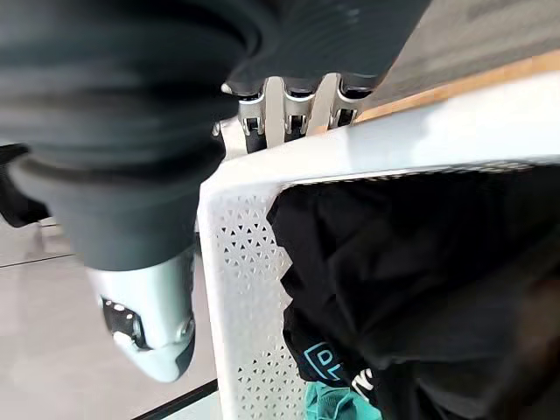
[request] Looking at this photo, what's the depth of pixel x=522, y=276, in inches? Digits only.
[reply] 4.9
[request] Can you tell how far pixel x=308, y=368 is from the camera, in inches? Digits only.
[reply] 10.2
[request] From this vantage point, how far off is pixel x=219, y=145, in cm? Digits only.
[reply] 6.6
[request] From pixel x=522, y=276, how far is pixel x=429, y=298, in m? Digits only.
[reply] 0.043
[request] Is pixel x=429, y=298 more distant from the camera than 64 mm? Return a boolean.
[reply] true
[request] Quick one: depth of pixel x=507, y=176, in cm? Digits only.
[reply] 13.6
